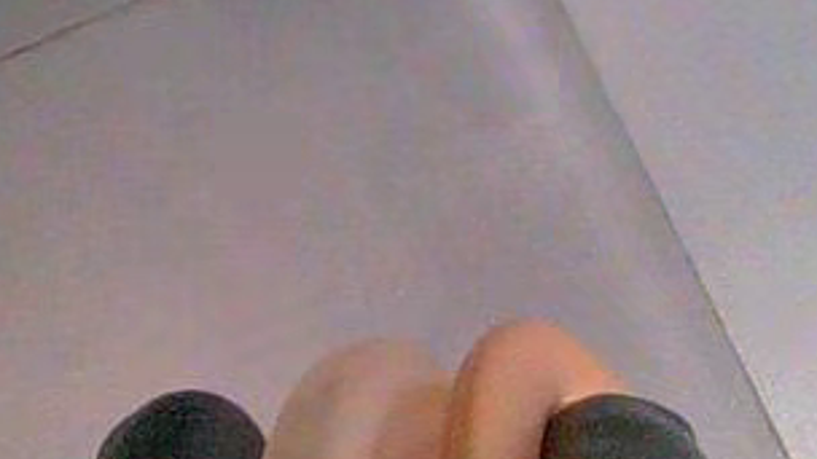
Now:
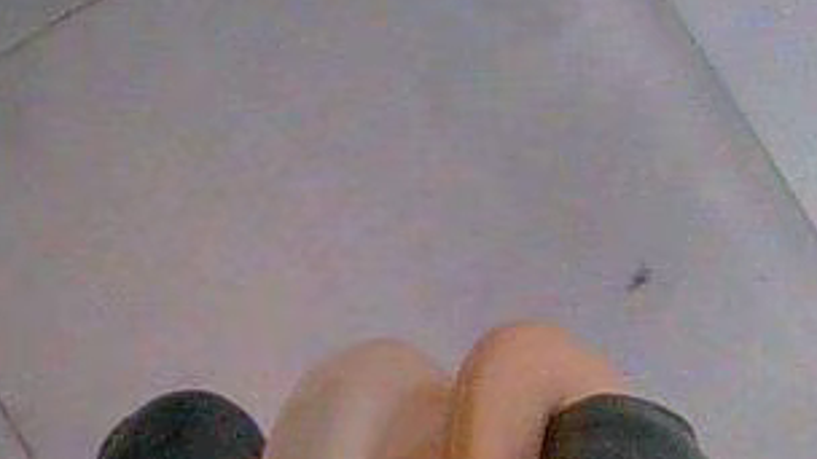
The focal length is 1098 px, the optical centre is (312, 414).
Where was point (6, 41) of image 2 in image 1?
out of view
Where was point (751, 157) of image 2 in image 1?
[679, 269]
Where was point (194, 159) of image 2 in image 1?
[133, 211]
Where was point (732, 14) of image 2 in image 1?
[673, 133]
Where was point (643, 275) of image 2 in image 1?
hidden
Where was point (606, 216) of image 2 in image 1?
[534, 312]
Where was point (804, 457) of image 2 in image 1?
out of view
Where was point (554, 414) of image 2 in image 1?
on the gripper
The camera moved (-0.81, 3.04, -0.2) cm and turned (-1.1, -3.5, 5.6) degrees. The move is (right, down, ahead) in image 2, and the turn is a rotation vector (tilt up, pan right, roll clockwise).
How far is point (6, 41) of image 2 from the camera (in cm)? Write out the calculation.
In image 1: out of view, so can't triangulate
Estimated depth ≈ 68.6 cm
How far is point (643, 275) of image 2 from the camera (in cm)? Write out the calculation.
In image 1: hidden, so can't triangulate
Estimated depth ≈ 66.4 cm
